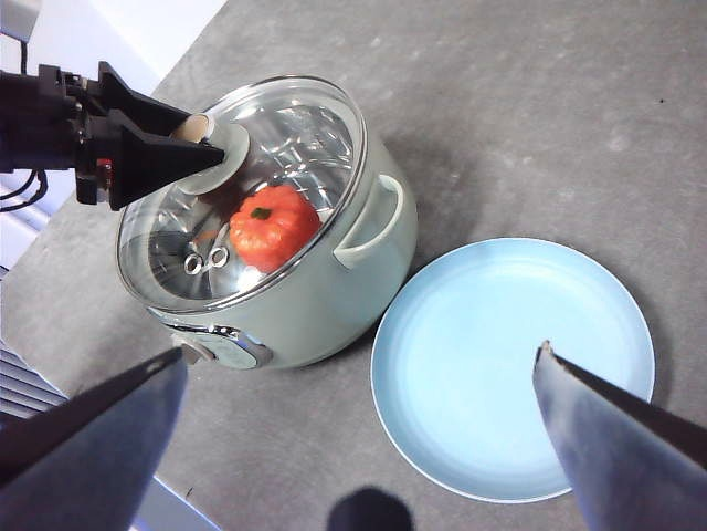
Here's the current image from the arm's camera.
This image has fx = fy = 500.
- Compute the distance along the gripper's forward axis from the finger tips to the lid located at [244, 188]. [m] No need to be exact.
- Approx. 0.38 m.
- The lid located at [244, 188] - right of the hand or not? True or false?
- false
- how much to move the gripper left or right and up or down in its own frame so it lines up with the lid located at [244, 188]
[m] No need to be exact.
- 0.12 m left / 0.04 m down.
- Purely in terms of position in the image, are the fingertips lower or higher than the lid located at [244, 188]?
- Lower.
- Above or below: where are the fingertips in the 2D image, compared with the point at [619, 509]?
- Above.
